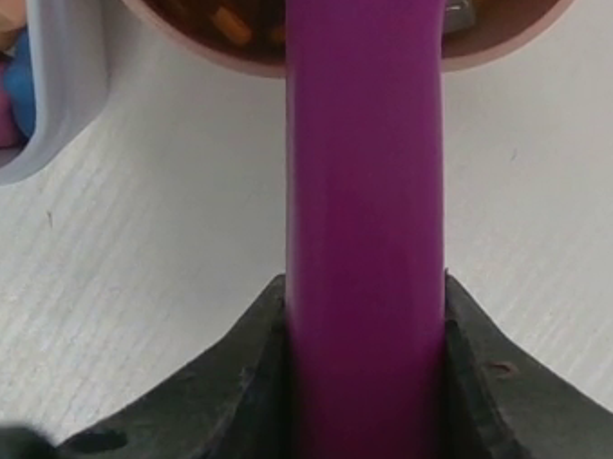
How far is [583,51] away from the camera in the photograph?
0.197m

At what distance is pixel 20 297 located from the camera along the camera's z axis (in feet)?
0.645

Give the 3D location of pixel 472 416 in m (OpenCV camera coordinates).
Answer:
(0.018, 0.021, 0.085)

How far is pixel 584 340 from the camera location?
0.722ft

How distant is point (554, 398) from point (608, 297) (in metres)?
0.141

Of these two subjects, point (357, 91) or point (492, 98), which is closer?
point (357, 91)

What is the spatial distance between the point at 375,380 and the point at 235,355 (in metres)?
0.019

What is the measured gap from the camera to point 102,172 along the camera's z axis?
0.191 m

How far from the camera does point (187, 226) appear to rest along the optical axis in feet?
0.647

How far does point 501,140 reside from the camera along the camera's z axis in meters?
0.201

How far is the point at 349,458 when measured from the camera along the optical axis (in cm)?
10.7

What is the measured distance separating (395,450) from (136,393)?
0.115 meters

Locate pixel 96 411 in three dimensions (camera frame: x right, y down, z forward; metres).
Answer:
(-0.053, 0.046, 0.207)

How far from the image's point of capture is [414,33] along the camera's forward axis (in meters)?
0.107

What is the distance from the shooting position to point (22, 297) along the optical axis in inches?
7.74

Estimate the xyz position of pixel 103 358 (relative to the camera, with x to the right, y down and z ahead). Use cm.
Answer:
(-5.1, 3.2, 20.4)

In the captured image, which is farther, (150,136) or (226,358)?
(150,136)

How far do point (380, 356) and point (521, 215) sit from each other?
11.2cm

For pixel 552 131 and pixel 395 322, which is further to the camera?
pixel 552 131

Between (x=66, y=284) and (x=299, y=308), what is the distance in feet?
0.343

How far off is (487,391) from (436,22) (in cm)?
5.2
